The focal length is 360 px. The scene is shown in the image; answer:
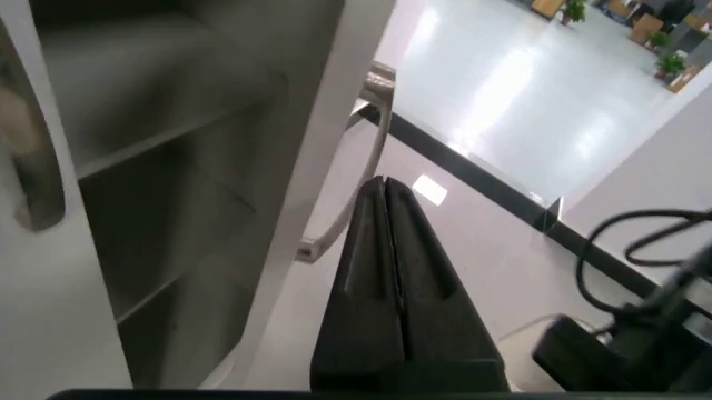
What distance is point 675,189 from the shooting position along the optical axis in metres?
0.994

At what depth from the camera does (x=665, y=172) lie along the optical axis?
39.41 inches

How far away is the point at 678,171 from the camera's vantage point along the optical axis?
0.981 metres

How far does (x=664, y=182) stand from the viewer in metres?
1.008

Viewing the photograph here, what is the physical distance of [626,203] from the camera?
1088mm

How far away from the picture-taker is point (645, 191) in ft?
3.427

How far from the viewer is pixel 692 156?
37.51 inches

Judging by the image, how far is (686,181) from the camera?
3.191 ft

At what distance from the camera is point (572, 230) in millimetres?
1217
